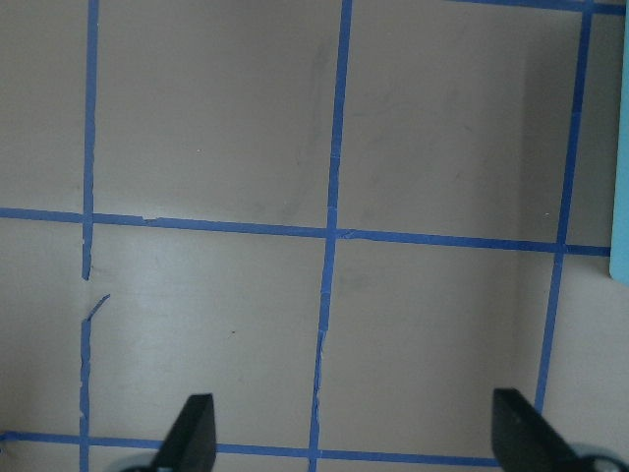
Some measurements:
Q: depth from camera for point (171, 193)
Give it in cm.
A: 45.7 centimeters
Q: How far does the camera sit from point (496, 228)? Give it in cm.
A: 46.8 centimeters
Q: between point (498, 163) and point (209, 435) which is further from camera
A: point (498, 163)
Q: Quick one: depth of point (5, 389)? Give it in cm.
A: 47.8 centimeters
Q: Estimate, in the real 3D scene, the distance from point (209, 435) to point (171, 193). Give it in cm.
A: 35.4 centimeters
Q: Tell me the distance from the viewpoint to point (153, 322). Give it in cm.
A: 47.3 centimeters
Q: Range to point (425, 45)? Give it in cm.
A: 44.5 centimeters
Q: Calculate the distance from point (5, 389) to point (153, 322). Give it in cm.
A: 17.7 centimeters
